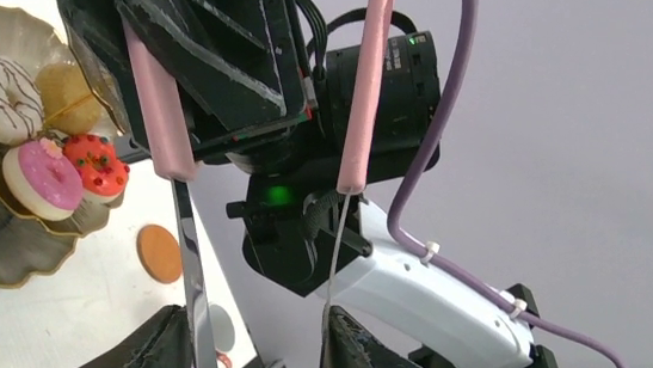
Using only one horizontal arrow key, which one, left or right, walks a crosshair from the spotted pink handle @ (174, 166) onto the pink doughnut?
left
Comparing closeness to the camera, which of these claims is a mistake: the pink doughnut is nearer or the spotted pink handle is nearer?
the pink doughnut is nearer
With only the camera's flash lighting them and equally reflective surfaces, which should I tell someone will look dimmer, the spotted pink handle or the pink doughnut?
the pink doughnut
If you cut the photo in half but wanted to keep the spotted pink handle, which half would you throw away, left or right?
right
